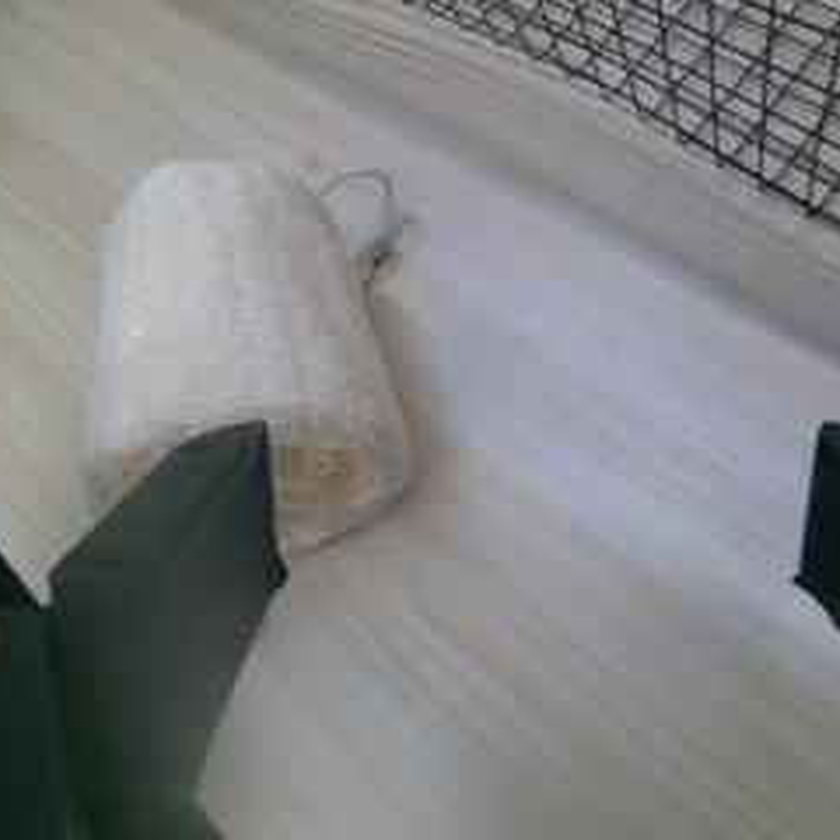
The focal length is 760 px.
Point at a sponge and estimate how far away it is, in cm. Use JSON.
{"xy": [239, 341], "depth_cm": 14.5}
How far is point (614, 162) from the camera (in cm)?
20.2
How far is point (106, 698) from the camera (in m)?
0.064
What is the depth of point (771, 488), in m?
0.164
